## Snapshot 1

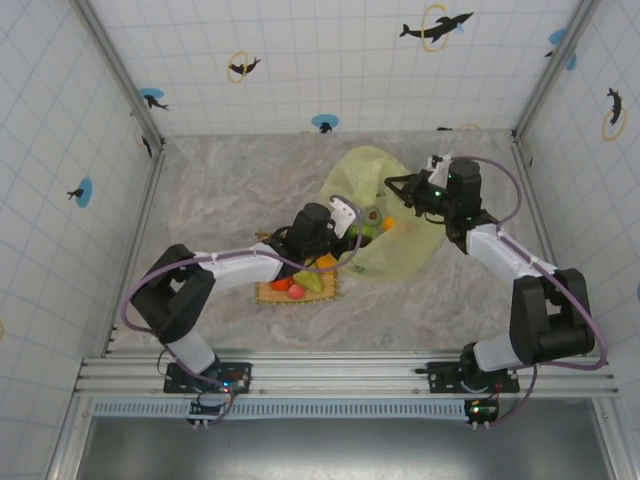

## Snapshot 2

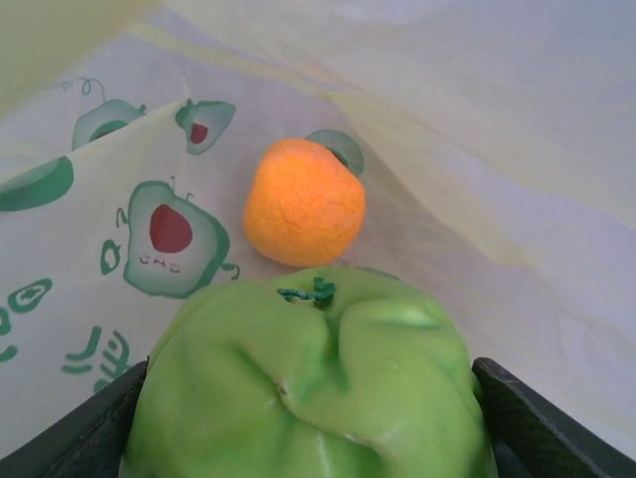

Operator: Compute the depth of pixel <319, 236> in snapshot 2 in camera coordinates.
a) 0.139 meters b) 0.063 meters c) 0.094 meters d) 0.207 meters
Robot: d
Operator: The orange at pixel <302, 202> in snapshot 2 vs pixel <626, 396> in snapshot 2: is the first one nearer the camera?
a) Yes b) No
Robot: a
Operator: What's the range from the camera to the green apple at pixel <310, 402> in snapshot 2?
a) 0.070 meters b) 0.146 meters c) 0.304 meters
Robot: a
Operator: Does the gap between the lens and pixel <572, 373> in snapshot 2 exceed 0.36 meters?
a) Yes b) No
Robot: b
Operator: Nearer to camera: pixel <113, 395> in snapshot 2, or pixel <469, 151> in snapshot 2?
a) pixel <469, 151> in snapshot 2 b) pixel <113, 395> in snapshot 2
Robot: b
